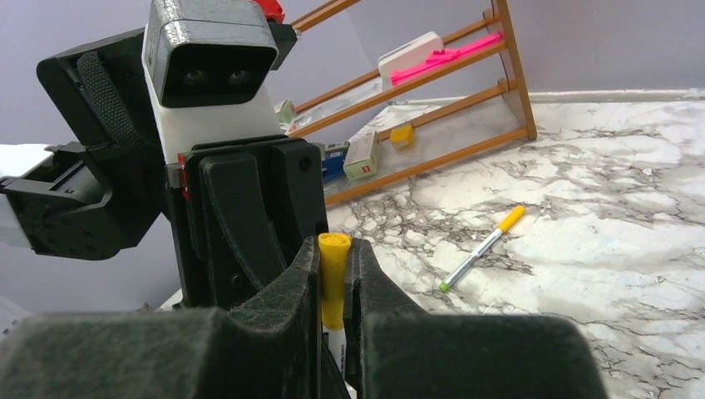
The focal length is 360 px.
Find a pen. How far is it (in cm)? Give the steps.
Pixel: (505, 224)
Opposite edges: (440, 290), (523, 207)
Apparent size = √((523 − 440)² + (290 − 207)²) = 117 px
True size ≈ 13.9 cm
Depth = focal length × true size / apparent size = 360 × 13.9 / 117 = 42.8 cm
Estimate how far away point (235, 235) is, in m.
0.145
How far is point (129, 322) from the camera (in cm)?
3.4
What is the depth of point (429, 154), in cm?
60.9
